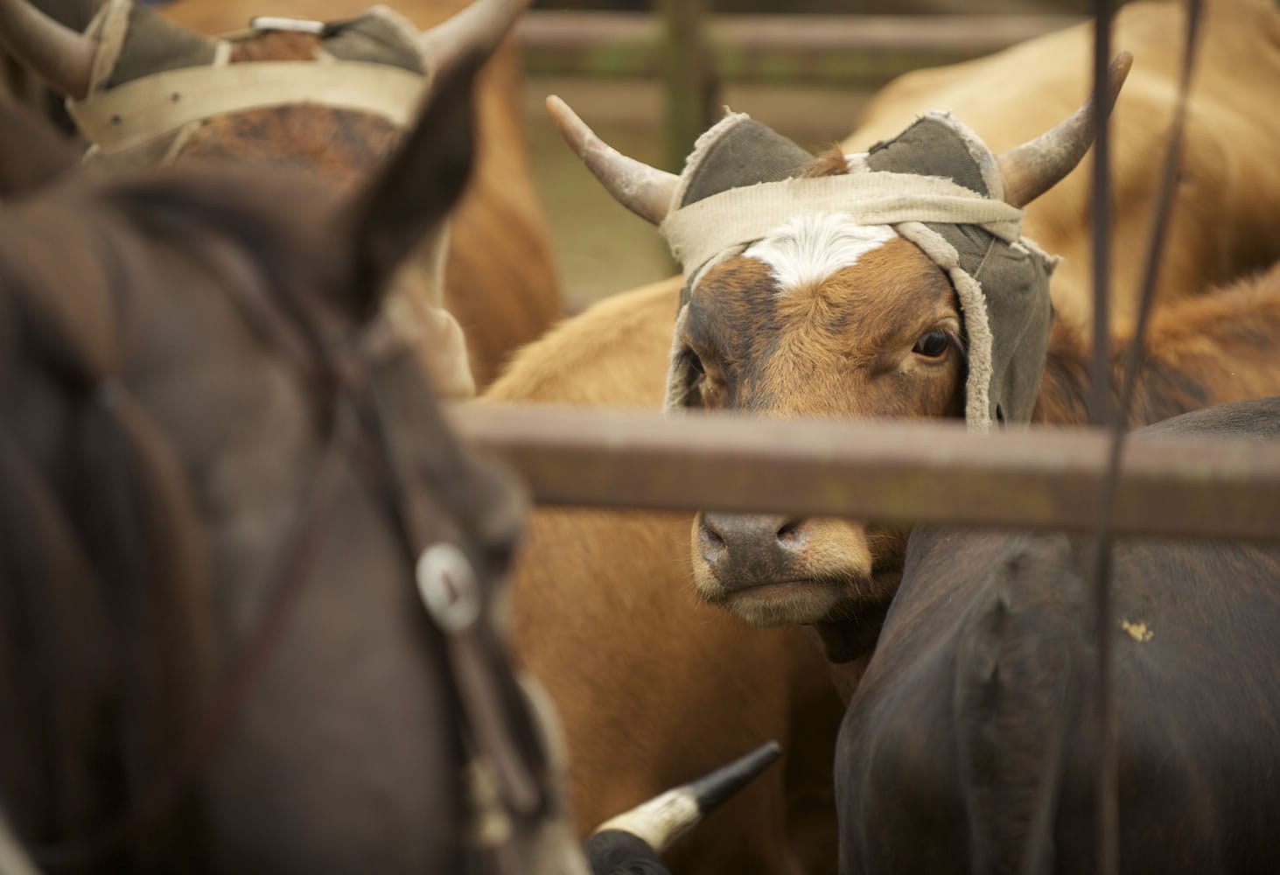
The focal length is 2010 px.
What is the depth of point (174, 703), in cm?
99.5
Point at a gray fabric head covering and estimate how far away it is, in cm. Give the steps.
Location: (955, 247)
Edge pixels: (713, 128), (1047, 327)
Size in the image = √((1047 - 713)² + (327 - 128)²) = 389 px
True size ≈ 32.0 cm
Depth = focal length · true size / size in the image = 2010 · 32.0 / 389 = 165.3 cm
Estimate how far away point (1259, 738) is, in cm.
125.9
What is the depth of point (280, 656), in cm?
100.2
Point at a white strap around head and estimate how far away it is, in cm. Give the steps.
Location: (827, 197)
Edge pixels: (663, 223), (1017, 207)
Size in the image = √((1017 - 663)² + (223 - 207)²) = 354 px
True size ≈ 29.0 cm
Depth = focal length · true size / size in the image = 2010 · 29.0 / 354 = 164.7 cm
